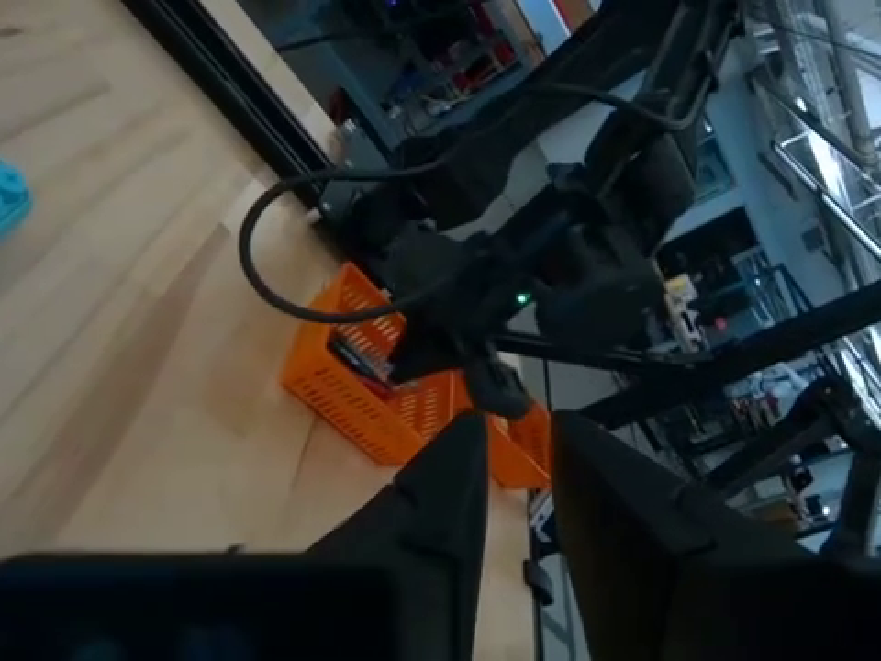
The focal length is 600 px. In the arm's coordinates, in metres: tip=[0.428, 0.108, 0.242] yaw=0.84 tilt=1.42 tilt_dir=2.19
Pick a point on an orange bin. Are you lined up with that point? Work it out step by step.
Orange bin: pixel (390, 425)
Spot straight below the gripper: left of the image
Offset right in the image ≈ 0.162 m
Offset up in the image ≈ 0.265 m
Image right, in the arm's axes = (cos(yaw), sin(yaw)) = (cos(0.84), sin(0.84)) = (0.667, 0.745)
Image up, in the arm's axes = (-sin(yaw), cos(yaw)) = (-0.745, 0.667)
Move = offset right × image right + offset up × image up = 0.162 × (0.667, 0.745) + 0.265 × (-0.745, 0.667) = (-0.089, 0.297) m
Goal = tip + move = (0.428, 0.108) + (-0.089, 0.297) = (0.339, 0.405) m
Length of the move = √((-0.089)² + 0.297²) = 0.310 m
Lined up (within 0.02 m)? 0.310 ≥ 0.02, so no
